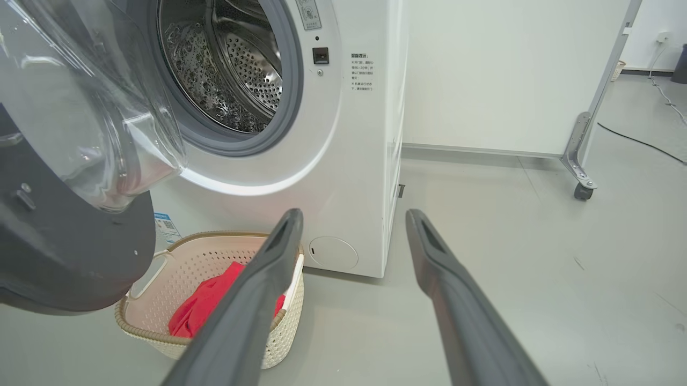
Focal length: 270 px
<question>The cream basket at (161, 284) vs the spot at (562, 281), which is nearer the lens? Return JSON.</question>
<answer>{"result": "cream basket at (161, 284)"}</answer>
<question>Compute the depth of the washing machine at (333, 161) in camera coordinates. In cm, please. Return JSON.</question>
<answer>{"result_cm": 40.6}</answer>
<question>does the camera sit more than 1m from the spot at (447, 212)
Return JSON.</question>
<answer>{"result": false}</answer>
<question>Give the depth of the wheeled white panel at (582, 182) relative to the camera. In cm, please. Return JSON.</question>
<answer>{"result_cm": 76.6}</answer>
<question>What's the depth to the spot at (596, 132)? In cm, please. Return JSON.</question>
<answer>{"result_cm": 113.6}</answer>
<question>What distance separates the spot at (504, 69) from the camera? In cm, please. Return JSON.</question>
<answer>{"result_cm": 76.7}</answer>
